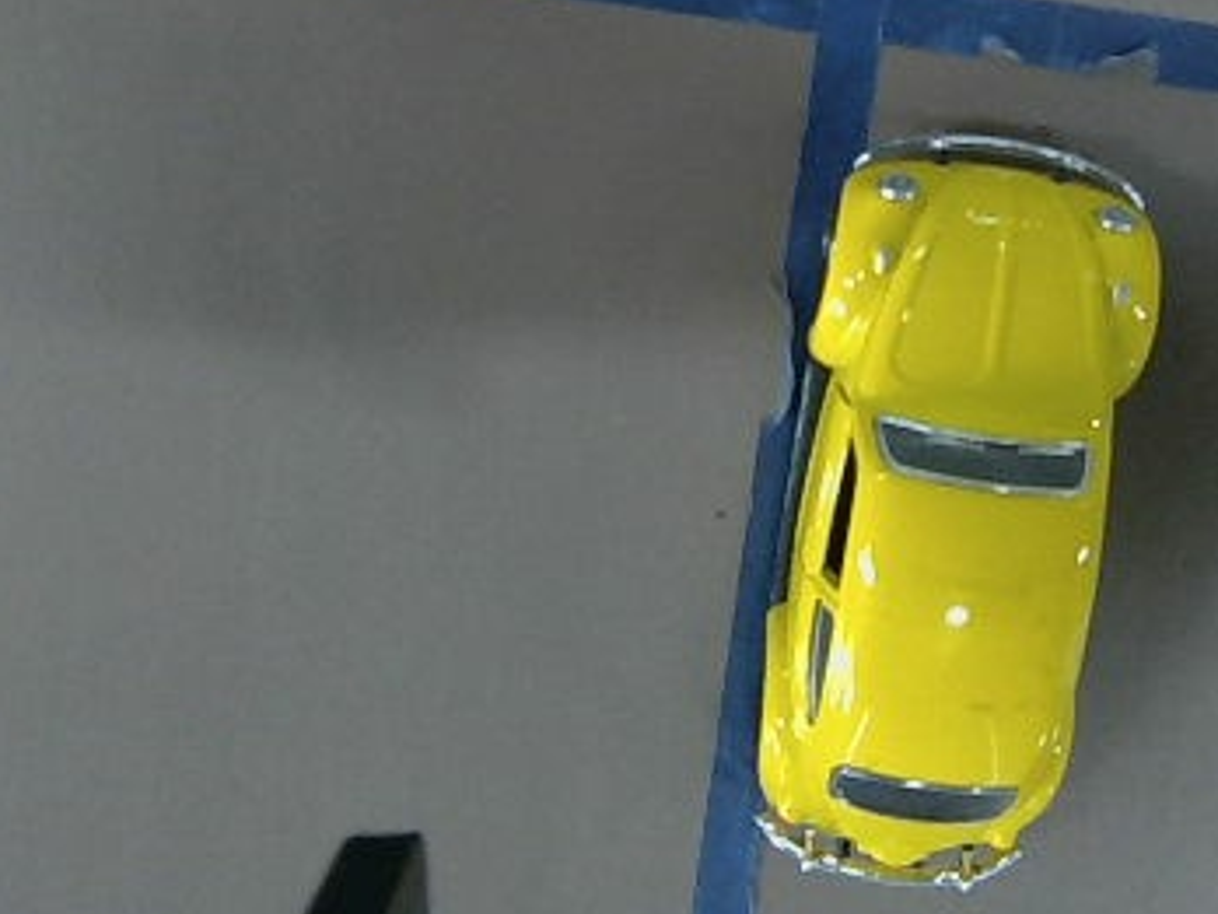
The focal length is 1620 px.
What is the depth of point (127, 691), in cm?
25.6
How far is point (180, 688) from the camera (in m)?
0.256
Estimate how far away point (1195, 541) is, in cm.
25.6
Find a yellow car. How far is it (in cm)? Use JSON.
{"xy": [985, 330], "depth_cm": 22.1}
